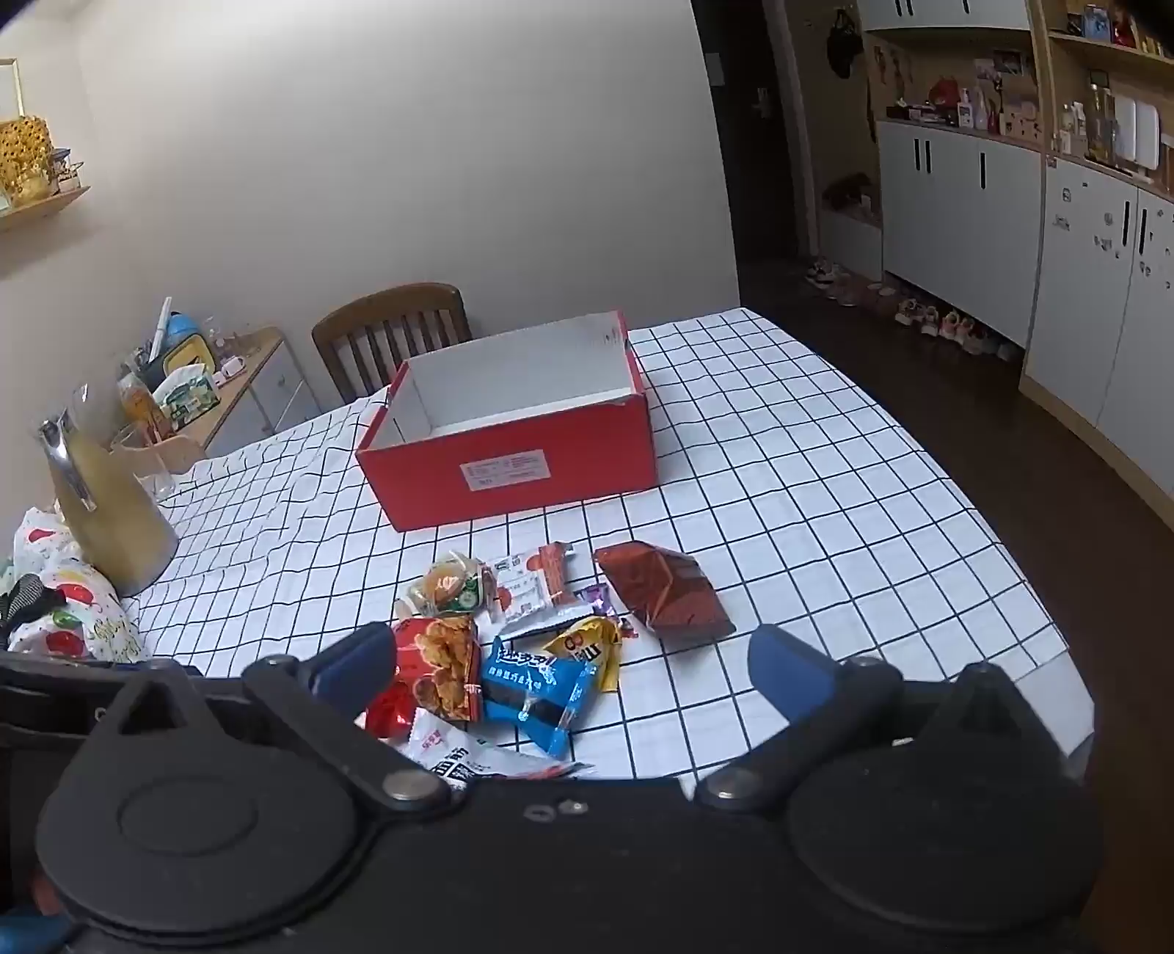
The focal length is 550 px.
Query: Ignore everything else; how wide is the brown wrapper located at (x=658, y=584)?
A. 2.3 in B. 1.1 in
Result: A. 2.3 in
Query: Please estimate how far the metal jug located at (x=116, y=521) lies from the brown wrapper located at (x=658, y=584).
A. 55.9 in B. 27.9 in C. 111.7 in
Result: B. 27.9 in
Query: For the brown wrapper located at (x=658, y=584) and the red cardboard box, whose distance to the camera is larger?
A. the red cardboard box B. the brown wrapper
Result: A. the red cardboard box
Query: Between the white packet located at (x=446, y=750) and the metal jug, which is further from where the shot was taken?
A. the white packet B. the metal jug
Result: B. the metal jug
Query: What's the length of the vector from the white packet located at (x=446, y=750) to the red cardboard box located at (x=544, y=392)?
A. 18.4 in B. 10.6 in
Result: A. 18.4 in
